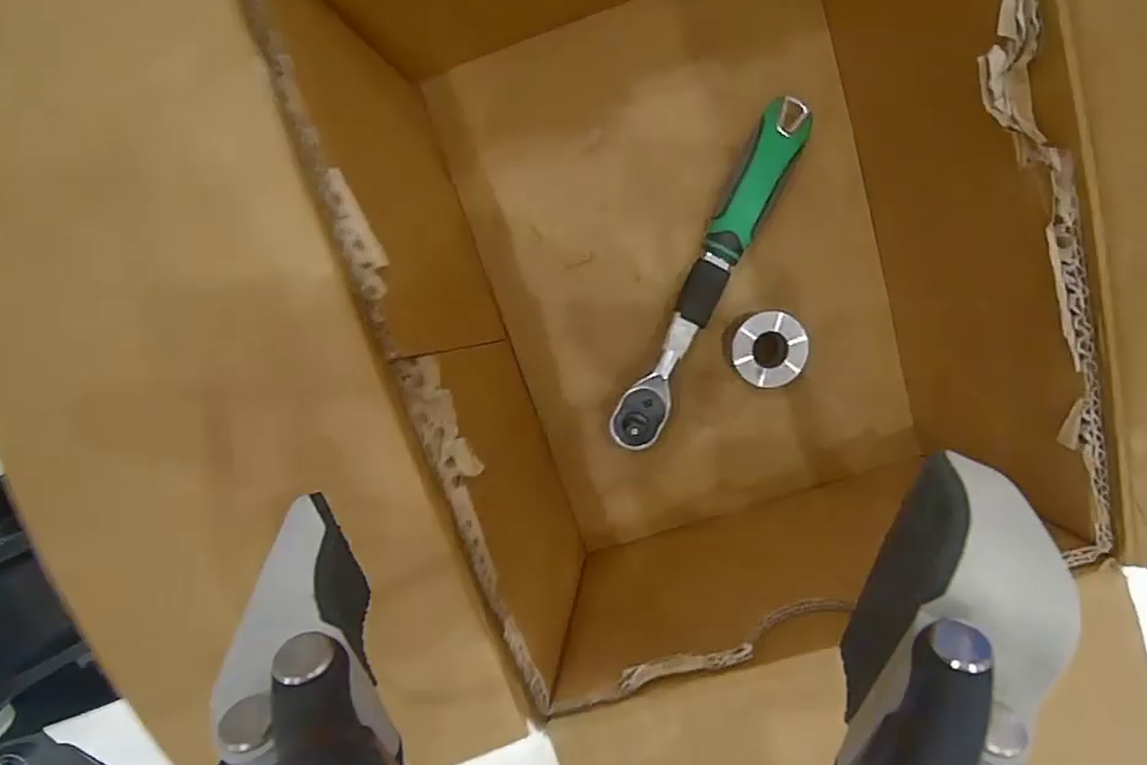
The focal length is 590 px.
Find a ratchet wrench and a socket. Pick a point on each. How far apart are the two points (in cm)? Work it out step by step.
Ratchet wrench: pixel (715, 262), depth ≈ 32.0 cm
Socket: pixel (771, 349), depth ≈ 31.0 cm
Gap across the image ≈ 5.7 cm
Depth gap = 32.0 − 31.0 = 1.0 cm
Straight-line distance = √(gap across the image² + depth gap²) = √(5.7² + 1.0²) = 5.8 cm
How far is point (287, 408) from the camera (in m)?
0.185
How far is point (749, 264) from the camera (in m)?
0.334
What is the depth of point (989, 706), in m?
0.072
